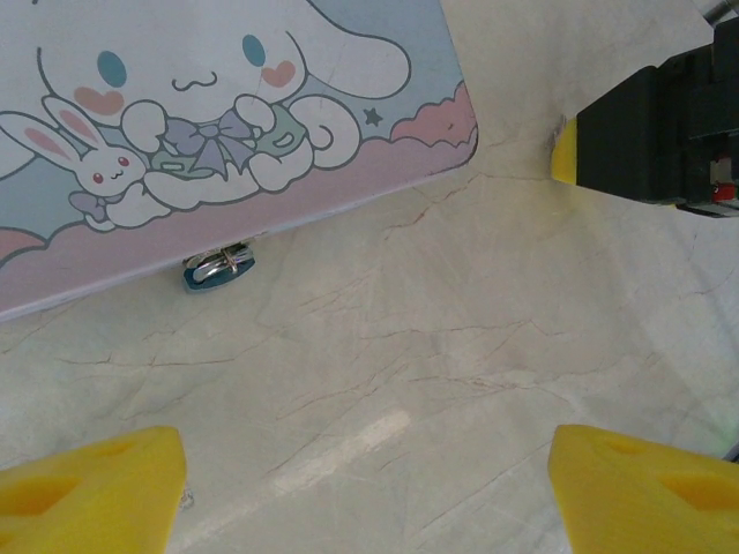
Of pixel x=579, y=438 and pixel x=136, y=219, the camera is farther from pixel x=136, y=219.
Of pixel x=147, y=362 and pixel x=327, y=503, the shallower in depth is pixel x=147, y=362.
Seen from the camera, pixel x=696, y=30 lies at a depth of thirty-four centimetres.
As the crow flies, pixel x=136, y=219 to pixel x=64, y=77 is three centimetres.
